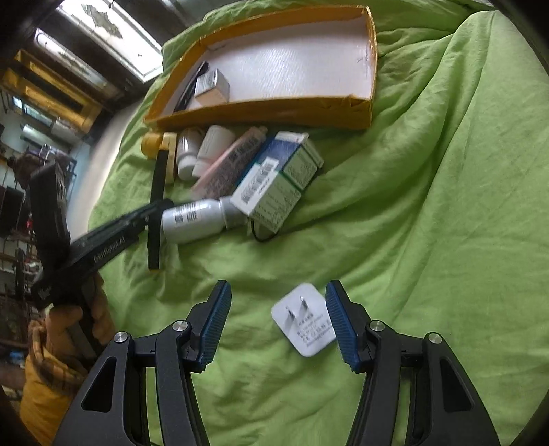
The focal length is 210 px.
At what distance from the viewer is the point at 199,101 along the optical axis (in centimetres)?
21.8

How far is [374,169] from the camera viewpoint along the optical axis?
0.481 ft

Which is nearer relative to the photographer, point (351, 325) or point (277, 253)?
point (351, 325)

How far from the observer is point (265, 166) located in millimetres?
161

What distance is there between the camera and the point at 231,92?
0.24 meters

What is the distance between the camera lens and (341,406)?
0.382 ft

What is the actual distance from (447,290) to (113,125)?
109.39 inches

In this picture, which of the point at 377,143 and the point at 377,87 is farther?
the point at 377,87

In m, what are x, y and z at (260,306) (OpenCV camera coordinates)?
(-0.013, 0.063, 0.172)

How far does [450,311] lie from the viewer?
65 millimetres

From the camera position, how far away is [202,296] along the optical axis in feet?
0.60

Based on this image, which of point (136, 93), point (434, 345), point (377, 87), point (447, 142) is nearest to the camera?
point (434, 345)

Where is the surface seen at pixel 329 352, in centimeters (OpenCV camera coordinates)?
(4.2, 9.5, 14.3)

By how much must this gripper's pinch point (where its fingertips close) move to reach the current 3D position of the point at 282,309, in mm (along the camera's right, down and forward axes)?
(4, 22, 24)

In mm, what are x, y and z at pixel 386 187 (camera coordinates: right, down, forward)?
(88, -35, 150)

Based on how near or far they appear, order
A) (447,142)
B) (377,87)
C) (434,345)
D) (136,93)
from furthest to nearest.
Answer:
(136,93)
(377,87)
(447,142)
(434,345)

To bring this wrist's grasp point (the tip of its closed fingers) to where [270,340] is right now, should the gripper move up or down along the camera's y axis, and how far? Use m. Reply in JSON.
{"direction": "down", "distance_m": 0.055}

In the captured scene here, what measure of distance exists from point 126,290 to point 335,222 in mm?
272

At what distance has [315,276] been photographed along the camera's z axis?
16.8 cm

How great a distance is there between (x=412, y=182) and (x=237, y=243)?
0.545ft

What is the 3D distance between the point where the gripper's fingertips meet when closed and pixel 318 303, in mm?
41

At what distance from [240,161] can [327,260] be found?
4.98 inches

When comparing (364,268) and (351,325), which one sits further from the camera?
(364,268)

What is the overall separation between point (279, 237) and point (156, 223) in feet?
0.43

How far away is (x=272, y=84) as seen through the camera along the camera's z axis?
0.21 m

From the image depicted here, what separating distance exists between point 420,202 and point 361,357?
0.14 m

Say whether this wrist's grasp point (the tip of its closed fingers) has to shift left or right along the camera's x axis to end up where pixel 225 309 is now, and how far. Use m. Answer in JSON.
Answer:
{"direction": "left", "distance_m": 0.028}
